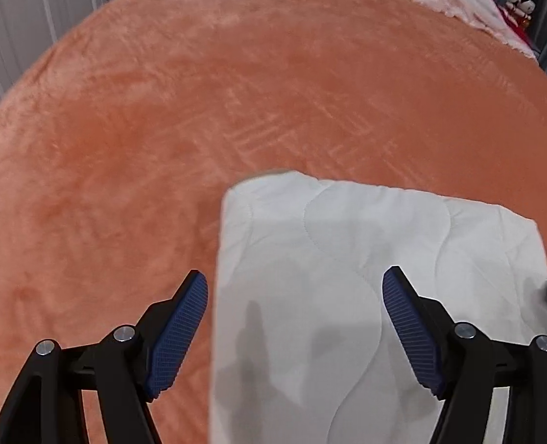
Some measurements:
A string stretched from the point at (191, 396) to the point at (293, 63) would measure 49.2 cm.
The camera sees the point at (293, 63) at a depth of 46.2 cm.
The z-distance from the camera to the point at (47, 302) is 22.2 cm.
The point at (90, 401) is at a depth of 18.8 cm.
